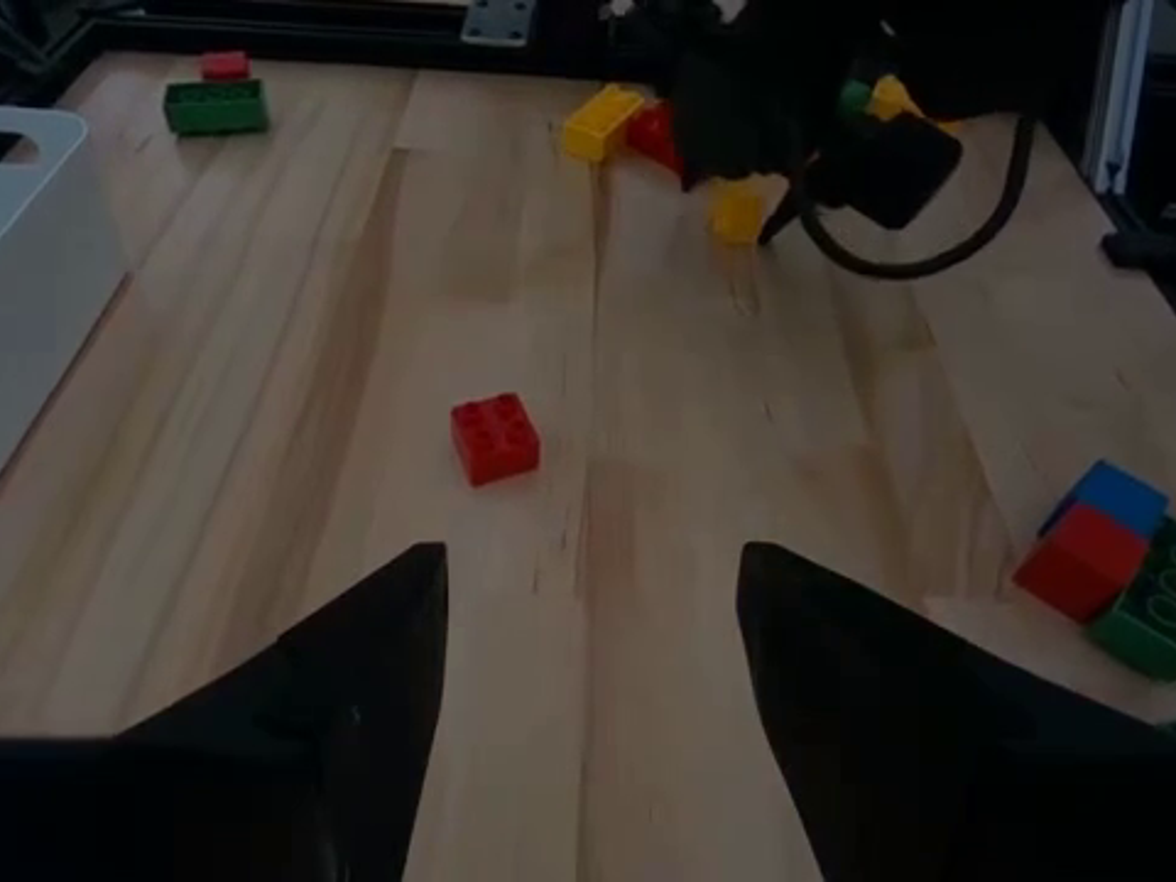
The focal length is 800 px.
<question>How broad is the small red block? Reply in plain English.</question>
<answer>That'd be about 1.4 inches.</answer>
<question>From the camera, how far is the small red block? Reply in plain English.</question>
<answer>About 13.7 inches.</answer>
